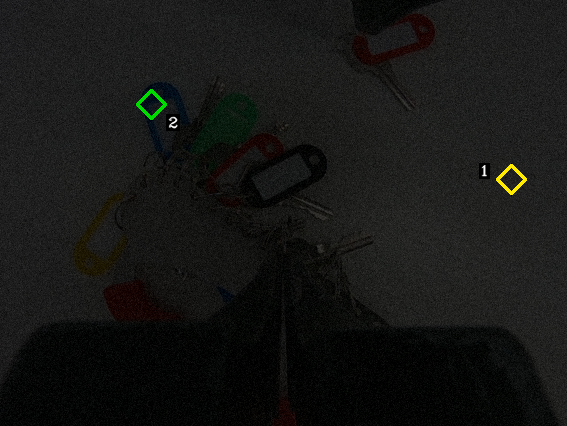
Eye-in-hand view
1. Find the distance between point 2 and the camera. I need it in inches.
It's roughly 7.7 inches from the lens.
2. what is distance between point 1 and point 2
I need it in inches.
The distance is about 8.0 inches.
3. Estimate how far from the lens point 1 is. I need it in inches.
Close to 7.3 inches.
